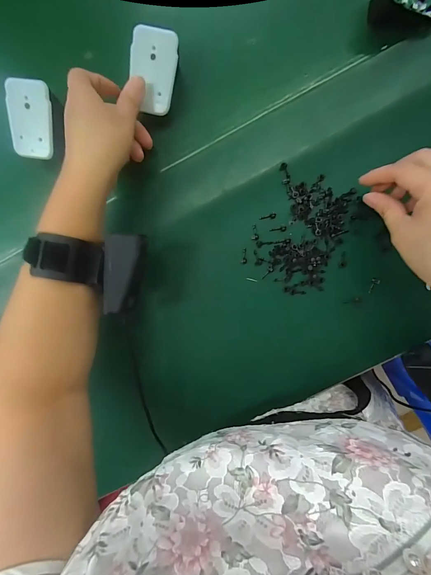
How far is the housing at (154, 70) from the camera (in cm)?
27.7
